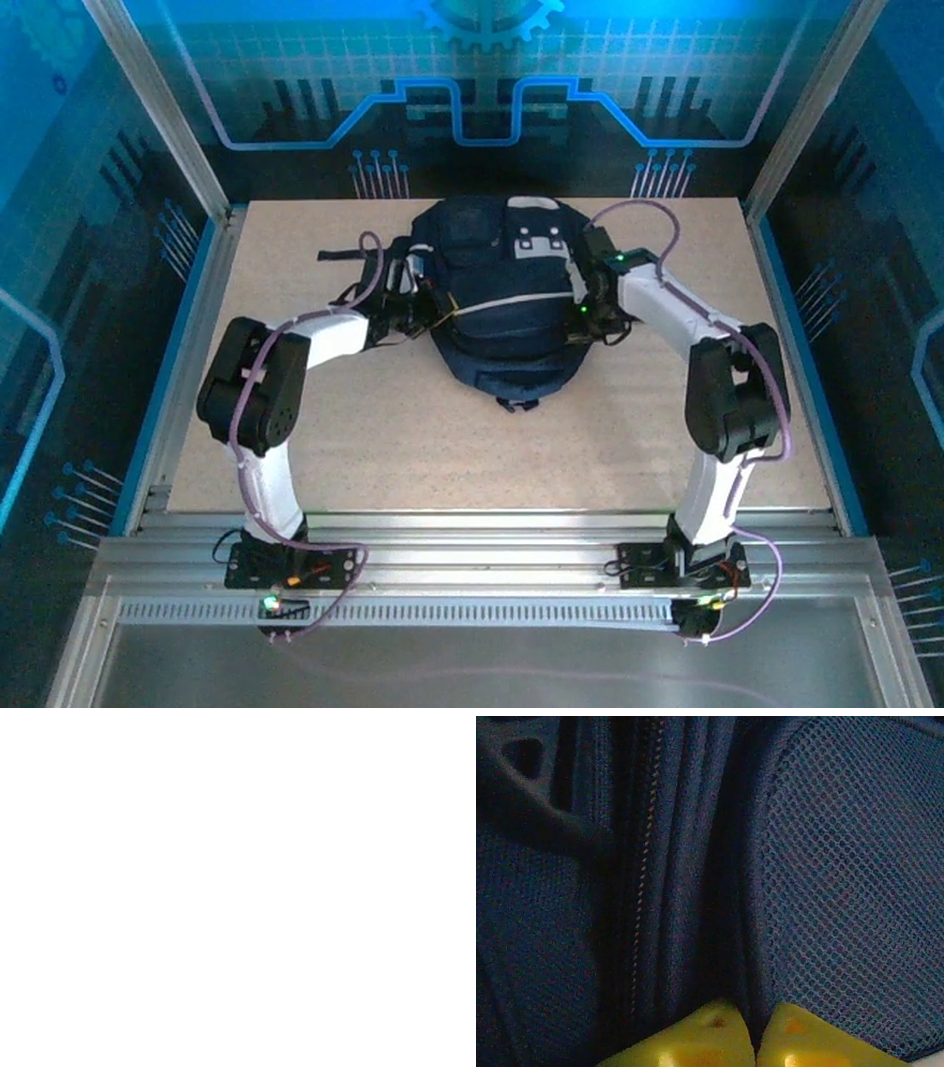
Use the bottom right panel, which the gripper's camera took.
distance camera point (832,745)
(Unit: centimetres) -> Approximately 9.8 cm.
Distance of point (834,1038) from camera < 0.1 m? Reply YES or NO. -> YES
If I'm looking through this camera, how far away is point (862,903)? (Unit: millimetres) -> The depth is 105 mm.
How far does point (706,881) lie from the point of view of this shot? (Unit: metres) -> Depth: 0.092 m.
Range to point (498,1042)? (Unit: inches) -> 2.9 in, roughly.
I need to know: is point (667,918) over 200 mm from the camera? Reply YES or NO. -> NO
